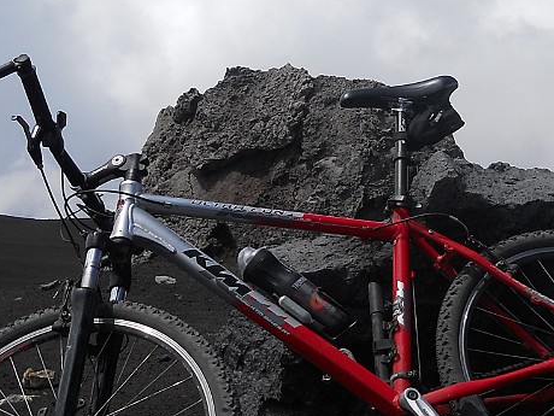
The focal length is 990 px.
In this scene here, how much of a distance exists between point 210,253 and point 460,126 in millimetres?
1497

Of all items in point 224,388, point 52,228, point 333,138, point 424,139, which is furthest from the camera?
point 52,228

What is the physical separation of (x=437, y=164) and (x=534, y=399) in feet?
3.35

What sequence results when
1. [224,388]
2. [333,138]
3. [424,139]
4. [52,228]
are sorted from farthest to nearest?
[52,228] → [333,138] → [424,139] → [224,388]

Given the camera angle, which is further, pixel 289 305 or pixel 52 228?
pixel 52 228

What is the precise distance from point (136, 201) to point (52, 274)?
996cm

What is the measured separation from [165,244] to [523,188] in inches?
62.4

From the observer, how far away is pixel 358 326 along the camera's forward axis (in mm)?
4001

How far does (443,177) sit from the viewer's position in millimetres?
3905

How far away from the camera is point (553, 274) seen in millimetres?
3974

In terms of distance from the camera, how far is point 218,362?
129 inches

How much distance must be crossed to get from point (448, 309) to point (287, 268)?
23.7 inches

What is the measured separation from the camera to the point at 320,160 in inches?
203

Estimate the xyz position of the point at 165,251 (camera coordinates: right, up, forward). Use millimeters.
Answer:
(-389, -152, 3444)

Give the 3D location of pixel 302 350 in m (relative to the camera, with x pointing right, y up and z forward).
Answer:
(0.09, -0.50, 3.45)

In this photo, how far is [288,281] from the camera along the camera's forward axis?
3513 millimetres

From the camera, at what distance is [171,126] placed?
618 centimetres

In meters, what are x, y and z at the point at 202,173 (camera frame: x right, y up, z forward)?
(-0.44, 0.21, 5.83)

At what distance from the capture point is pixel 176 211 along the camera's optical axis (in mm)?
3563

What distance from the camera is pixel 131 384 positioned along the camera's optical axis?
587 centimetres

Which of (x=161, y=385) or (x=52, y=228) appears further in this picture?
(x=52, y=228)

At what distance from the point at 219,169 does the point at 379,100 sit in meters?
2.12

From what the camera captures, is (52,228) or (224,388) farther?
(52,228)
